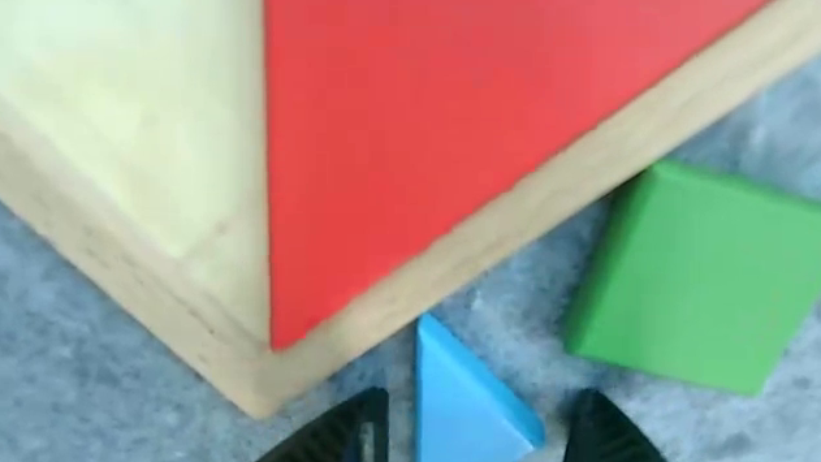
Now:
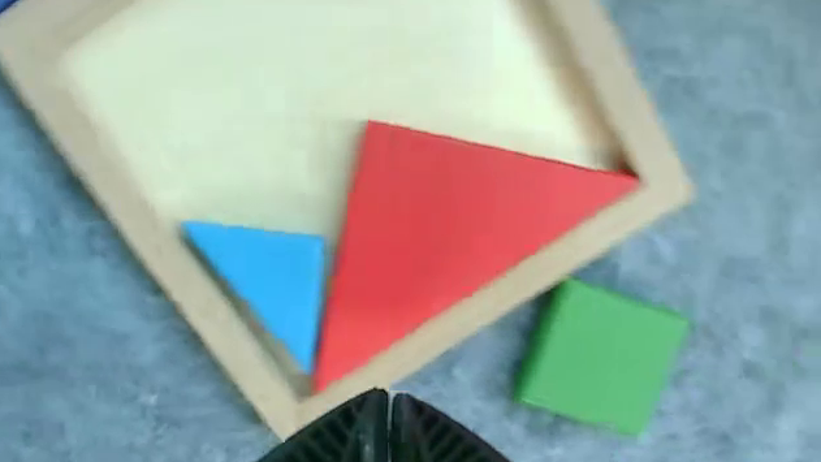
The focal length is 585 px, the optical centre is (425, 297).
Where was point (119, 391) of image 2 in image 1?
[28, 343]
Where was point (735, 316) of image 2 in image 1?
out of view
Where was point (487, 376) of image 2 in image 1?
[526, 311]
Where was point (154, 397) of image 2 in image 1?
[73, 350]
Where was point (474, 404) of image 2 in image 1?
[508, 347]
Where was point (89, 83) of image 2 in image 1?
out of view
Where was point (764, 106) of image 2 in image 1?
out of view
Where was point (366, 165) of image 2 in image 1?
out of view
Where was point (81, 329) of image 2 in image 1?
out of view
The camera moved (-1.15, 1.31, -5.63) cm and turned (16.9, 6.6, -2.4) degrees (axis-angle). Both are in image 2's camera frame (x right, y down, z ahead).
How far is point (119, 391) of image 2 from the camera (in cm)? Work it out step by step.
Same point in image 1: (28, 343)
Lens distortion: small
With the camera's turn undone = (28, 343) rotated by (-16.9, -6.6, 2.4) degrees = (-119, 518)
Parallax in x = -119 - 119 = -238 px
Pixels from centre = -119 - 425 = -544 px
Depth = (focal length × move right - pixels from centre × move ahead) / parallax = (585 × (-1.15) - (-544) × (-5.63)) / (-238) = (-672.75 - 3062.72) / (-238) = -3735.47 / (-238) = 15.7 cm
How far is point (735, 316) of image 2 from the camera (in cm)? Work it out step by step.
Same point in image 1: out of view, so can't triangulate
Depth ≈ 16.1 cm
